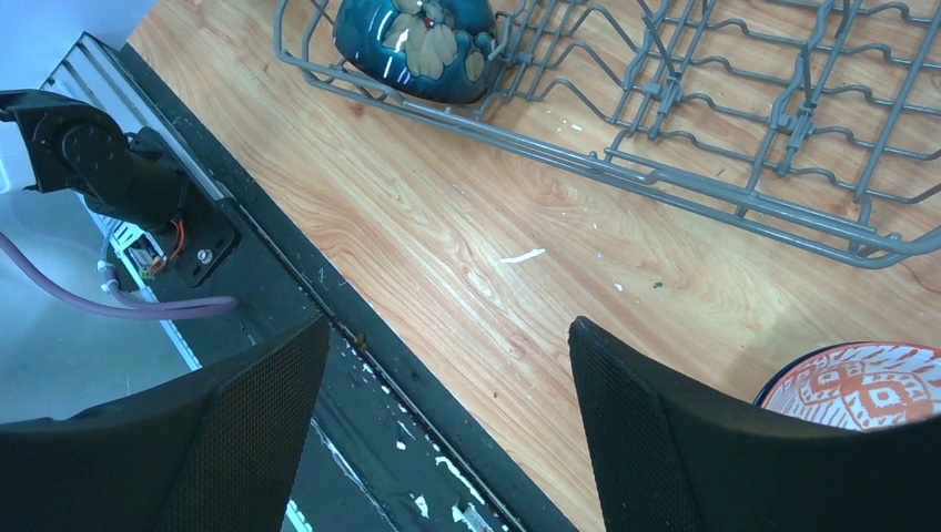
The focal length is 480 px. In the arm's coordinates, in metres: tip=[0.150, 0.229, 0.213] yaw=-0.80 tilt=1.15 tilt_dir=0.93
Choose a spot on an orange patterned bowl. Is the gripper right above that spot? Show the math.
Orange patterned bowl: at (860, 387)
Spot straight below the gripper: (551, 360)
Gap right in the picture: about 0.165 m
Gap up in the picture: about -0.018 m
Picture right, in the arm's axes = (cos(yaw), sin(yaw)) = (cos(-0.80), sin(-0.80)) = (0.697, -0.717)
Picture up, in the arm's axes = (-sin(yaw), cos(yaw)) = (0.717, 0.697)
Move = gap right * picture right + gap up * picture up = 0.165 * (0.697, -0.717) + (-0.018) * (0.717, 0.697) = (0.102, -0.131) m
Goal = tip + move = (0.150, 0.229) + (0.102, -0.131) = (0.252, 0.098) m
Distance to move = sqrt(0.102^2 + (-0.131)^2) = 0.166 m
Lined up (within 0.02 m)? 0.166 >= 0.02, so no
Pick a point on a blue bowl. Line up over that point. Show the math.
Blue bowl: at (420, 43)
Spot straight below the gripper: (551, 360)
Gap right in the picture: about -0.057 m
Gap up in the picture: about 0.192 m
Picture right, in the arm's axes = (cos(yaw), sin(yaw)) = (cos(-0.80), sin(-0.80)) = (0.697, -0.717)
Picture up, in the arm's axes = (-sin(yaw), cos(yaw)) = (0.717, 0.697)
Move = gap right * picture right + gap up * picture up = -0.057 * (0.697, -0.717) + 0.192 * (0.717, 0.697) = (0.098, 0.175) m
Goal = tip + move = (0.150, 0.229) + (0.098, 0.175) = (0.248, 0.404) m
Distance to move = sqrt(0.098^2 + 0.175^2) = 0.201 m
Lined up already (within 0.02 m)? 0.201 >= 0.02, so no
